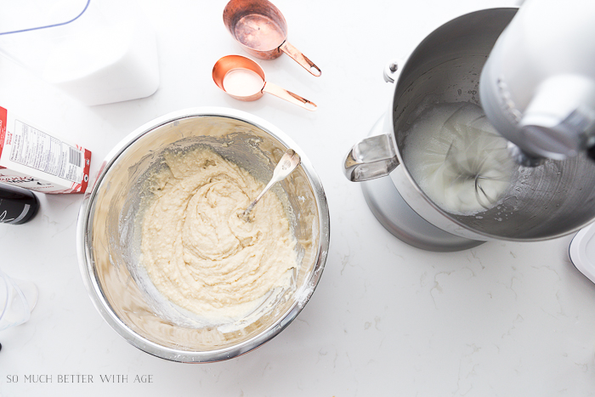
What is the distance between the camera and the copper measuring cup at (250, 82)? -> Approximately 19.4 inches.
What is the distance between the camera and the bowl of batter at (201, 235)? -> Approximately 18.2 inches.
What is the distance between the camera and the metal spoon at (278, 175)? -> Approximately 16.5 inches.
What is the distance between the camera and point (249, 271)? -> Approximately 17.8 inches.
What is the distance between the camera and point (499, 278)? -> Approximately 18.7 inches.
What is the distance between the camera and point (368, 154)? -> Approximately 13.0 inches.
